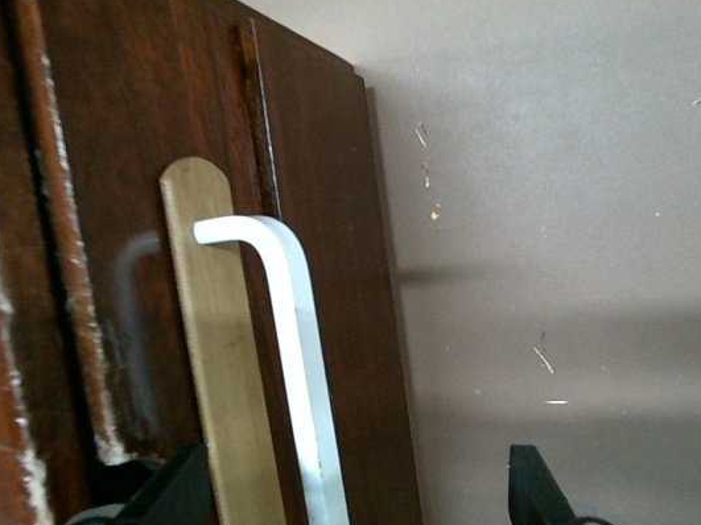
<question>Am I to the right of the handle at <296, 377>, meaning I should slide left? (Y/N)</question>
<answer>Y</answer>
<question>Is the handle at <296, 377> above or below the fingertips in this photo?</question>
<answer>above</answer>
